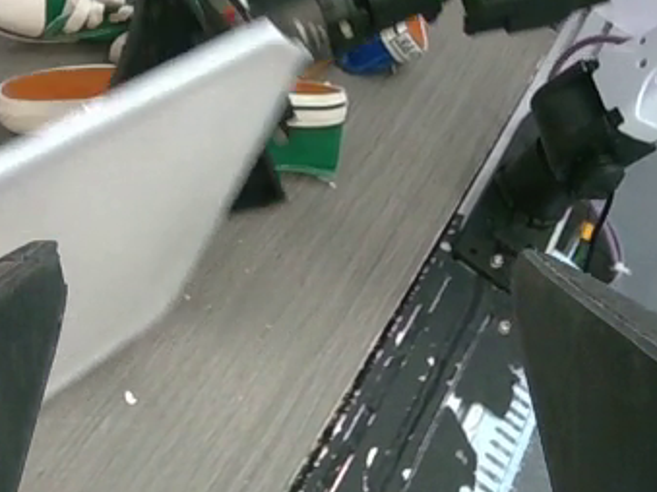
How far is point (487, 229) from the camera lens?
25.62 inches

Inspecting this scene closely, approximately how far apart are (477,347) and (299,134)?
8.40 inches

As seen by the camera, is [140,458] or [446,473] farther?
[446,473]

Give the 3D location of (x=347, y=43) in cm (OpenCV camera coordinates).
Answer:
(1.0, -10.4, 38.5)

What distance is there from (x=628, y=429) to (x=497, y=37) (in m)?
0.73

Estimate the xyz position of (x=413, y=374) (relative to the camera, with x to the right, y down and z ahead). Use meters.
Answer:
(0.062, 0.093, 0.569)

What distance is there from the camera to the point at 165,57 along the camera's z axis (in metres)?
0.42

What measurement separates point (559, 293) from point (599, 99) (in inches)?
18.34

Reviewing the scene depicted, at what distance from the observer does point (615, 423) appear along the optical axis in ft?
0.35

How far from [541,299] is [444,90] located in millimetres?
608

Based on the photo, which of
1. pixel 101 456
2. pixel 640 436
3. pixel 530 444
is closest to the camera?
pixel 640 436

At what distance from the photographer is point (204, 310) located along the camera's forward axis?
1.743 feet

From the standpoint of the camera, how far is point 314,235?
1.940 ft

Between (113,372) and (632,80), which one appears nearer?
(113,372)

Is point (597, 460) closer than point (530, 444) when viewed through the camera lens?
Yes

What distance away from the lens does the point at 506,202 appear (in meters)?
0.66

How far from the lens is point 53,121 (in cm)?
48.2

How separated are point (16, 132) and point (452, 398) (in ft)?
1.18

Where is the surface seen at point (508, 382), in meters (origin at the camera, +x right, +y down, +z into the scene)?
(0.136, 0.102, 0.595)

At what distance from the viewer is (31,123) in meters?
0.48

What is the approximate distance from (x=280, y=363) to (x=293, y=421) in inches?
1.58

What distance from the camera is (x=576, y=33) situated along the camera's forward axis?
82.4 cm

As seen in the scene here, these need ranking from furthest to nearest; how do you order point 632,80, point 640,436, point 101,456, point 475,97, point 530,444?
point 475,97
point 530,444
point 632,80
point 101,456
point 640,436
